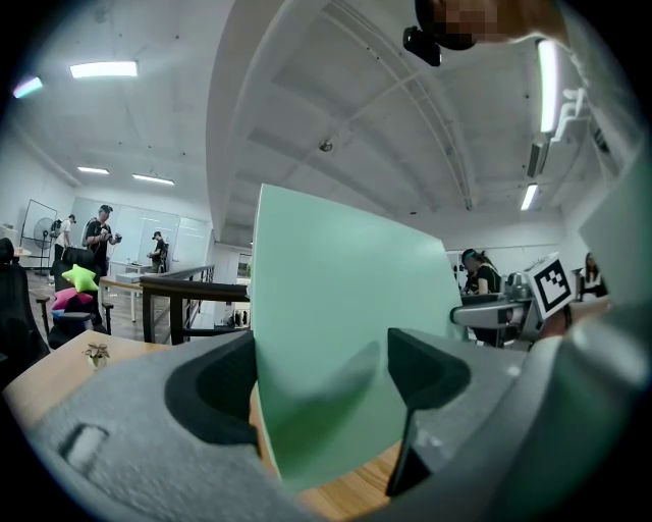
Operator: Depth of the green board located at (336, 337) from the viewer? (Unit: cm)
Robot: 9.0 centimeters
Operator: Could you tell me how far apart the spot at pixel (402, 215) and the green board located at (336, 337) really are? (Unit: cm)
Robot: 637.4 centimeters
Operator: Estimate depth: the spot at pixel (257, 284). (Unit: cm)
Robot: 8.5 centimeters
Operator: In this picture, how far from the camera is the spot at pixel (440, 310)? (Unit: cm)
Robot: 13.8 centimeters
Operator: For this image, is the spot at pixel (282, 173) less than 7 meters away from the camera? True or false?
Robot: true
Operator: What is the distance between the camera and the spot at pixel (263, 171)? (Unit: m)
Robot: 3.567 meters
